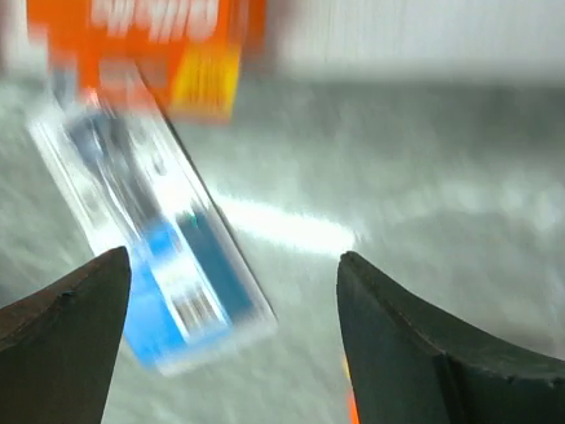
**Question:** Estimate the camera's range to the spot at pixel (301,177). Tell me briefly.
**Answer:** The z-distance from the camera to the spot at pixel (301,177) is 26.5 centimetres.

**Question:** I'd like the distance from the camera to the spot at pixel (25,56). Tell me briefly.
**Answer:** The spot at pixel (25,56) has a depth from the camera of 24.1 centimetres.

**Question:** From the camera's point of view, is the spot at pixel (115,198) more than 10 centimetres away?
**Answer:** yes

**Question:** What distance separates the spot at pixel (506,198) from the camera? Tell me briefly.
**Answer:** The spot at pixel (506,198) is at a depth of 22.7 centimetres.

